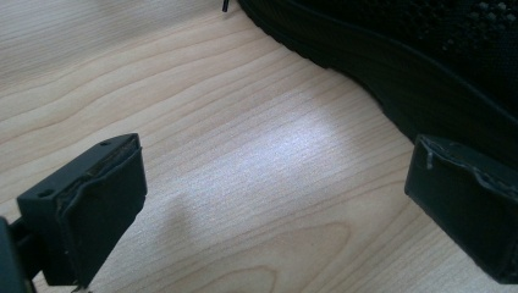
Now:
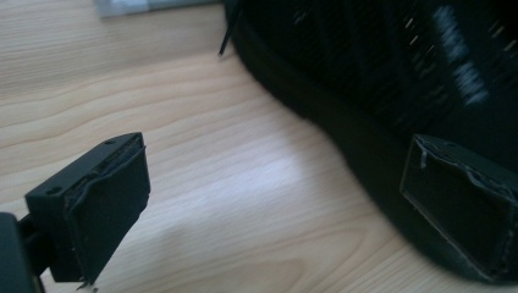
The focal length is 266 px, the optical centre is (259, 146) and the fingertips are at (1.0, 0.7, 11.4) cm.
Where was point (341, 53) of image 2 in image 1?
out of view
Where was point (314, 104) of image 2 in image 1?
[337, 47]
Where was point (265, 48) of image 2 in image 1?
out of view
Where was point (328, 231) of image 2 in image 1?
[375, 185]
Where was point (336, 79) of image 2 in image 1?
[362, 11]
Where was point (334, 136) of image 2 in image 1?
[363, 82]
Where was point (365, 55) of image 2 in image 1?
out of view
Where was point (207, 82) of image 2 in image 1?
[214, 43]
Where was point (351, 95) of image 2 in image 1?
[382, 26]
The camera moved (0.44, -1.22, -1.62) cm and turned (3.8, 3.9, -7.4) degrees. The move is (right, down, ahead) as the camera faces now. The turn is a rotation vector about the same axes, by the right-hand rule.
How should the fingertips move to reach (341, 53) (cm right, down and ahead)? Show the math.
In image 1: out of view, so can't triangulate
Estimated depth ≈ 13.3 cm
Right of the camera = (x − centre x) × depth ÷ focal length = (341 − 259) × 13.3 ÷ 266 = 4.1 cm
Down from the camera = (y − centre y) × depth ÷ focal length = (53 − 146) × 13.3 ÷ 266 = -4.7 cm
Offset = (right, down, depth) − fingertips = (4.1, -4.7, 13.3) − (1.0, 0.7, 11.4) = (3.1, -5.4, 1.9) cm
Between the fingers? no
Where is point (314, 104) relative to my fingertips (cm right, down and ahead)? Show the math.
In image 1: (337, 47)
Lens distortion: small
Corrected for the turn = (337, 47) rotated by (-3.8, -3.9, 7.4) degrees = (327, 77)
Disparity in y = 77 − 104 = -27 px
Pixels from centre = 77 − 146 = -69 px
Depth = (focal length × move down − pixels from centre × move ahead) ÷ disparity = (266 × (-1.22) − (-69) × (-1.62)) ÷ (-27) = (-324.52 − 111.78) ÷ (-27) = -436.3 ÷ (-27) = 16.2 cm
Right of the camera = (x − centre x) × depth ÷ focal length = (314 − 259) × 16.2 ÷ 266 = 3.3 cm
Down from the camera = (y − centre y) × depth ÷ focal length = (104 − 146) × 16.2 ÷ 266 = -2.6 cm
Offset = (right, down, depth) − fingertips = (3.3, -2.6, 16.2) − (1.0, 0.7, 11.4) = (2.3, -3.3, 4.8) cm
Between the fingers? no
